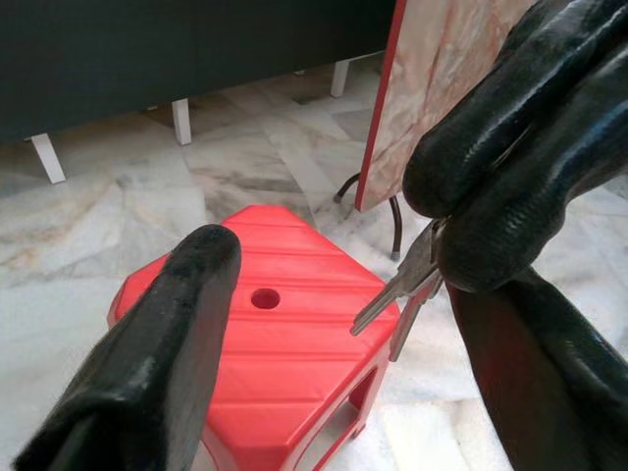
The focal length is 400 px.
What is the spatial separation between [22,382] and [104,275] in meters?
0.264

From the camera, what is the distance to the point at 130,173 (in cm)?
116.4

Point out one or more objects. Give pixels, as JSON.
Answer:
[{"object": "keys", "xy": [407, 285]}]

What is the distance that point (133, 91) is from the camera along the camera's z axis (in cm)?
100.8

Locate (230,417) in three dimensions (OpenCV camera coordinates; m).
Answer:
(-0.082, 0.171, 0.372)

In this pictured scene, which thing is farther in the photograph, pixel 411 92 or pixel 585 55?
pixel 411 92

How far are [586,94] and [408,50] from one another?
688 millimetres

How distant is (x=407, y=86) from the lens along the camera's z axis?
74.3 centimetres

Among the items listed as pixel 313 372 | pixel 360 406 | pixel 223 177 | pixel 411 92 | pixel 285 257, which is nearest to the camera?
pixel 313 372

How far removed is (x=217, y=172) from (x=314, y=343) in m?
0.905

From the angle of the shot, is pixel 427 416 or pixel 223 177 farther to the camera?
pixel 223 177

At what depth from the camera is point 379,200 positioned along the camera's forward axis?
92.5 cm

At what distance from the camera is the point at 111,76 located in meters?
0.945

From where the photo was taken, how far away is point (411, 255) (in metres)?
0.111

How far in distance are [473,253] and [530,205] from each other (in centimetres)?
1.2

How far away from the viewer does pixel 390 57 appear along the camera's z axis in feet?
2.220

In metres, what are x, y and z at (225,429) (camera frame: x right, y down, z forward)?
(-0.085, 0.179, 0.365)

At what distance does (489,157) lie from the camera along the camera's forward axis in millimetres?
75
